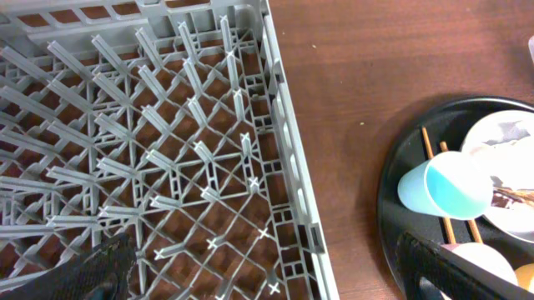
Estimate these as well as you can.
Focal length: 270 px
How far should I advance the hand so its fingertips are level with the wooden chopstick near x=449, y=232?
The remaining forward travel before the fingers are even with the wooden chopstick near x=449, y=232 is 209mm.
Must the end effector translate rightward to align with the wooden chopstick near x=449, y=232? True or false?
True
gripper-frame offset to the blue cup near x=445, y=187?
The fingertips will meet the blue cup near x=445, y=187 after a gripper-frame move of 227mm to the right, 120mm down and 215mm forward.
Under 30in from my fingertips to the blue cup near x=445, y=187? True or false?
True
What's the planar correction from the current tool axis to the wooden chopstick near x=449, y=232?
The sideways and vertical offset from the gripper's axis to the wooden chopstick near x=449, y=232 is 248mm to the right and 188mm down.
